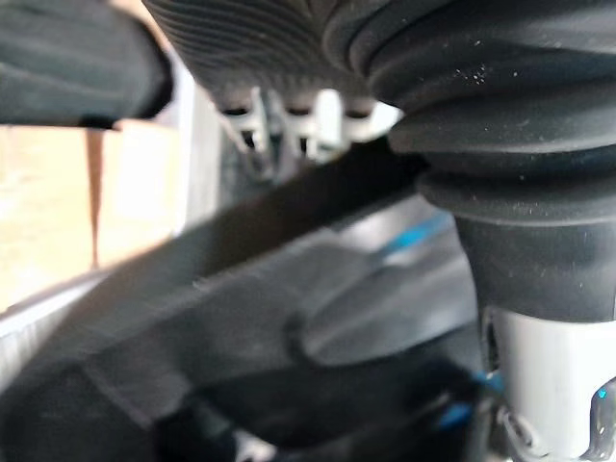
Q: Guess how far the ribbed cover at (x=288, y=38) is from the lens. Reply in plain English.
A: I'd say 72 millimetres.
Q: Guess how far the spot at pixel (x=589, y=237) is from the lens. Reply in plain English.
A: I'd say 72 millimetres.
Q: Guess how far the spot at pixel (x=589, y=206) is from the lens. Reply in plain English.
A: I'd say 54 millimetres.
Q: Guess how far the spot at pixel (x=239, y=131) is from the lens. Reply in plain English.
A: I'd say 134 millimetres.
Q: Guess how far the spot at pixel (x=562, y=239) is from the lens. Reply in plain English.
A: I'd say 77 millimetres.
